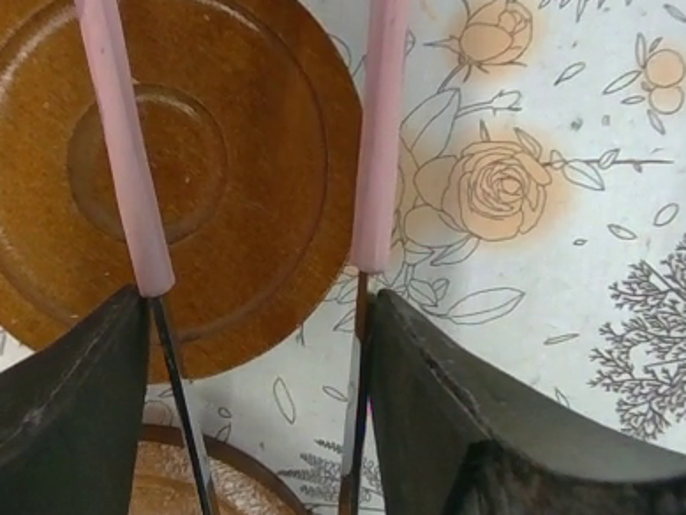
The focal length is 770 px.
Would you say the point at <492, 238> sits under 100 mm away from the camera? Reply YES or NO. NO.
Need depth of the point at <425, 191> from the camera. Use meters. 0.200 m.
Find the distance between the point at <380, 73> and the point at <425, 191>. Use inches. 2.2 in.
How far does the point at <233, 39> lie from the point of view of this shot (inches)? 7.1 in.
